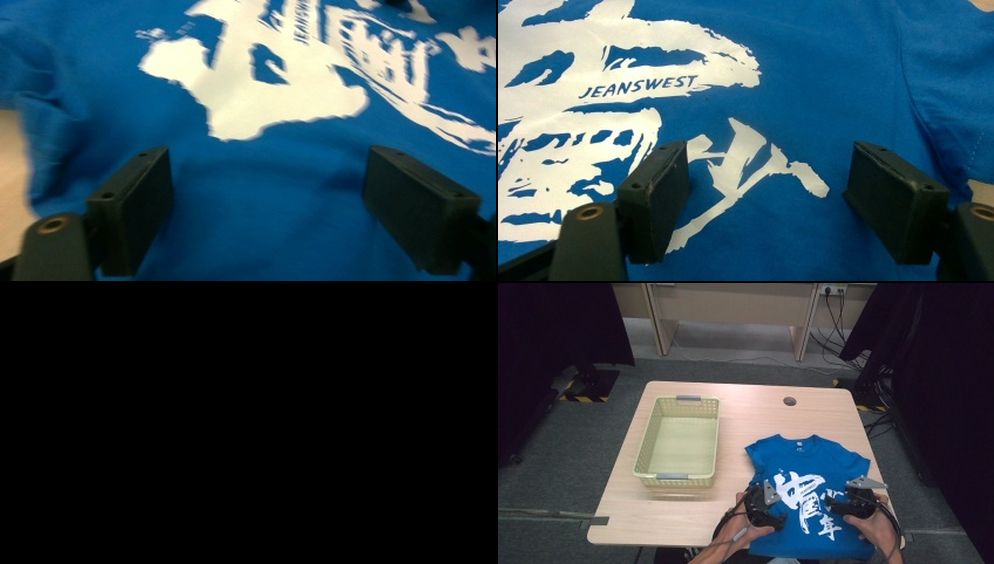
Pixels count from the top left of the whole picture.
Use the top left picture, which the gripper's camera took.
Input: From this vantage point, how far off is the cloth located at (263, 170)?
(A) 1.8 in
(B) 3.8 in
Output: B
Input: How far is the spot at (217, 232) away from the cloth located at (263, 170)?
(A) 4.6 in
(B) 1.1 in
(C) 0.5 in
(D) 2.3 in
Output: B
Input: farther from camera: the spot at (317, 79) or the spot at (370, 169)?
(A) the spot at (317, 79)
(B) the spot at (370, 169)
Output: A
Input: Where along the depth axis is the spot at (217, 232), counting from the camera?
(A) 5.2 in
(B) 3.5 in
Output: B
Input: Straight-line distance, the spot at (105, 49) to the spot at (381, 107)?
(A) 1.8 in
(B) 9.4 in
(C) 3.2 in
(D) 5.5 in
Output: D
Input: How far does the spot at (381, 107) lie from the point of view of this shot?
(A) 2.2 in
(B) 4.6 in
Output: B
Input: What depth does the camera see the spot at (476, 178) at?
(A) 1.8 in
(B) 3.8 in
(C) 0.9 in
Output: B
